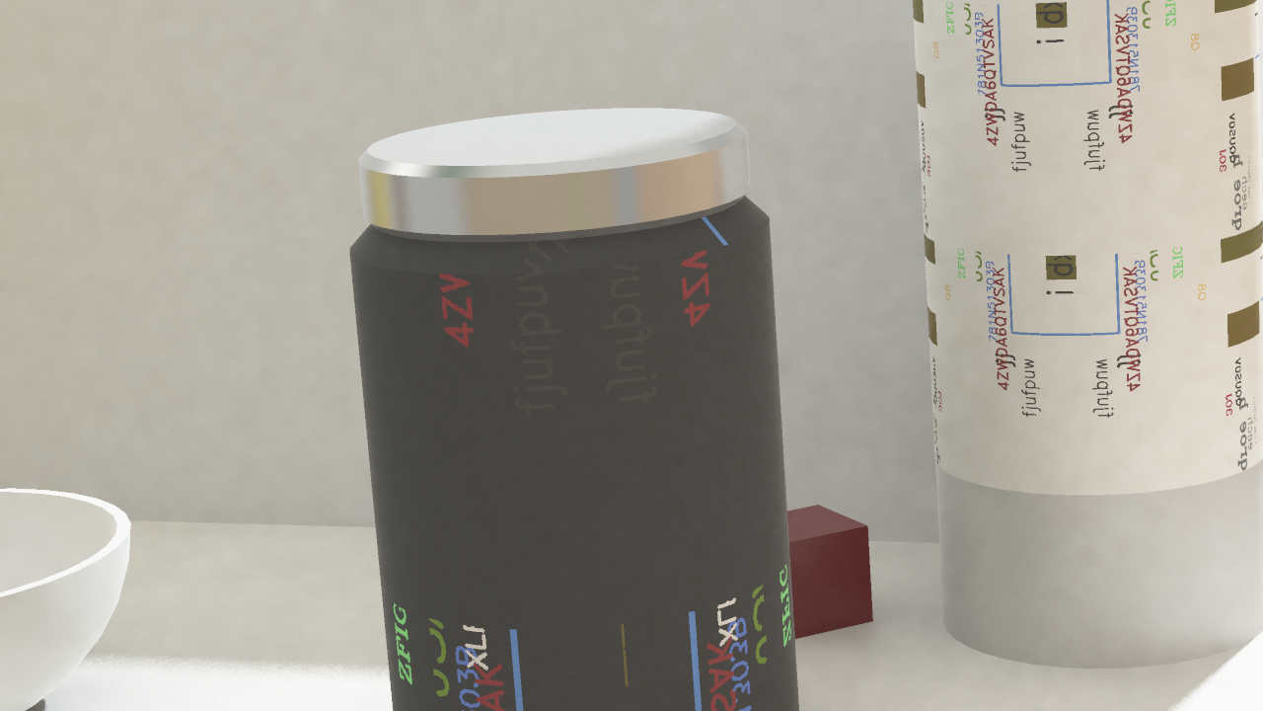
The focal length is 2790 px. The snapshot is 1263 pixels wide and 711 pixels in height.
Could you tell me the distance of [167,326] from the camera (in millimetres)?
783

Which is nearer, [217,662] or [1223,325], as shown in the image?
[1223,325]

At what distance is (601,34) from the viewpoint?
0.721 m

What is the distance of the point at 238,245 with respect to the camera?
770 mm

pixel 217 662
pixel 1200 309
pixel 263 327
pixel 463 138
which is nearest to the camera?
pixel 463 138

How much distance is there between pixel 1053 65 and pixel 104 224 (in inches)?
12.01

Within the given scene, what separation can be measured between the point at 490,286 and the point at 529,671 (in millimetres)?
77

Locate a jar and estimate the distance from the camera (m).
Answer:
(574, 416), 0.532 m

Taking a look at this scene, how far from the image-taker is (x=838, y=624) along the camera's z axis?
660 millimetres

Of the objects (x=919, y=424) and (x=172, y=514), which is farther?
(x=172, y=514)

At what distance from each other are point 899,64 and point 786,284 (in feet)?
0.213

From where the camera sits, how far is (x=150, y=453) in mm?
794

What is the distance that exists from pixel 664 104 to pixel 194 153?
5.42 inches

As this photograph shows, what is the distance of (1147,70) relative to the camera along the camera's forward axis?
0.591m

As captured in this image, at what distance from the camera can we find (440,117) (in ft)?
2.433

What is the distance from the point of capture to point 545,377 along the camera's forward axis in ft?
1.740

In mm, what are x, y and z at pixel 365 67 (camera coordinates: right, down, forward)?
(-71, -77, 745)

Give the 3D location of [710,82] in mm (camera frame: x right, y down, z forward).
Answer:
(20, -70, 715)
